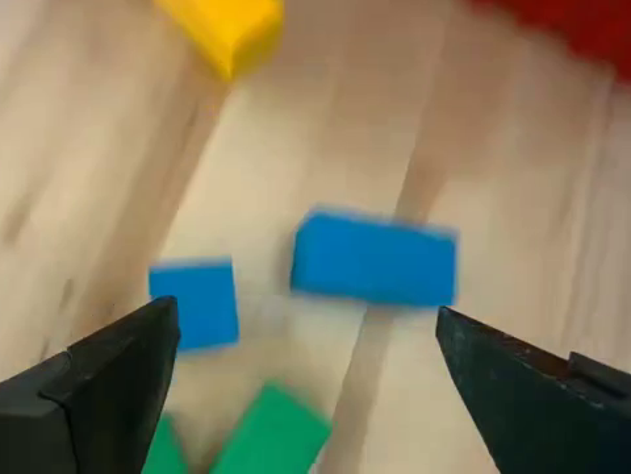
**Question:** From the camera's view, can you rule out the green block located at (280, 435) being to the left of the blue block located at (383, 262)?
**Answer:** no

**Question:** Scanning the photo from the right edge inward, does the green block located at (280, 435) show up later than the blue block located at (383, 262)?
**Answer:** yes

